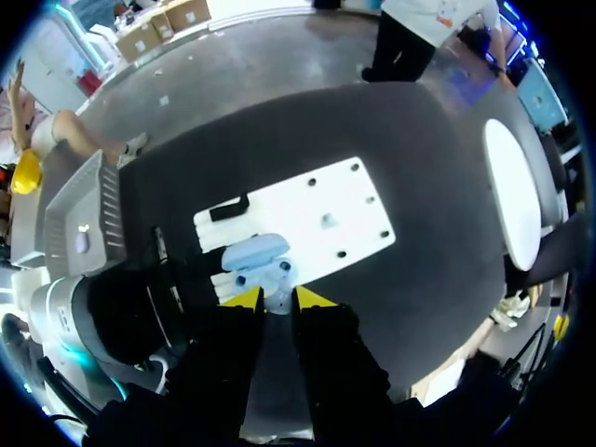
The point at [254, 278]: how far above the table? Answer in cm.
Its height is 15 centimetres.
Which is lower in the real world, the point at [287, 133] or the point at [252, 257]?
The point at [287, 133] is lower.
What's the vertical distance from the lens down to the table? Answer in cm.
The camera is at 29 centimetres.
